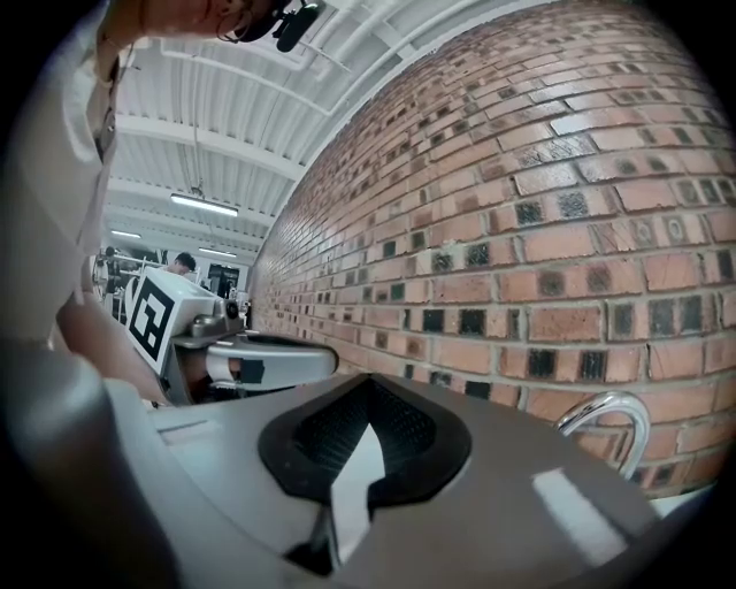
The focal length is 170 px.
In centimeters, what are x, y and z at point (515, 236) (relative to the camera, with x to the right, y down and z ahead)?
(24.4, -9.1, 23.6)

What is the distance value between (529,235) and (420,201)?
263 mm

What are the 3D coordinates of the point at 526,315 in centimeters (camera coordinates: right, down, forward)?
(23.8, 3.9, 21.3)

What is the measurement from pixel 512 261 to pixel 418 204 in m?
0.264

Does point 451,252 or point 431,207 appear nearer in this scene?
point 451,252

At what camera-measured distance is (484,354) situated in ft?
0.826

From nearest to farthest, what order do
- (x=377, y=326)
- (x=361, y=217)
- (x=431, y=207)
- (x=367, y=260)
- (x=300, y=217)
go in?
(x=431, y=207) < (x=377, y=326) < (x=367, y=260) < (x=361, y=217) < (x=300, y=217)

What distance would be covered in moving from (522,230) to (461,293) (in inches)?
6.08

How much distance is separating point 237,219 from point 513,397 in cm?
458.8

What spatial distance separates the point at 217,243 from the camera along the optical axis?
3.466 m

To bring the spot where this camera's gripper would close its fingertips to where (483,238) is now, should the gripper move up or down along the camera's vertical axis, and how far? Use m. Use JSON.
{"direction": "up", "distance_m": 0.148}

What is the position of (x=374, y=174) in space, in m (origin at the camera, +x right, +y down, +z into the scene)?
(0.013, -0.431, 0.573)

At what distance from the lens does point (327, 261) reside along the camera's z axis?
74.0 cm

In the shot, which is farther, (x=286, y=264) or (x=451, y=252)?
(x=286, y=264)

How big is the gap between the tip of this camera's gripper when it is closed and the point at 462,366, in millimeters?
255

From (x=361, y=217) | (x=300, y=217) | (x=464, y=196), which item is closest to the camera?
(x=464, y=196)

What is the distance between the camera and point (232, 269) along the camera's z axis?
3828 mm

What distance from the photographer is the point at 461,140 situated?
0.319m

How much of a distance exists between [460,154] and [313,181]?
4.101ft

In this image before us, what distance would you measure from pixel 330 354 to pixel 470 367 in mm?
262

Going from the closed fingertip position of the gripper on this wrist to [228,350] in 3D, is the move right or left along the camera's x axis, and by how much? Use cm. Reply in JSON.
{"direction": "left", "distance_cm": 9.7}

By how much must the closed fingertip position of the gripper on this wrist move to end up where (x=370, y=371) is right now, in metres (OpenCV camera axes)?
(0.007, 0.167, 0.343)

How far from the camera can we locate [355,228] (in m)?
0.607

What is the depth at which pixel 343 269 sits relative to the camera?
625 millimetres

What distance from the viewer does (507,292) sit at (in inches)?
9.43

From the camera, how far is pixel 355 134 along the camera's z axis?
795 millimetres

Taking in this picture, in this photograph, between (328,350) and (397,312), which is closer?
(328,350)
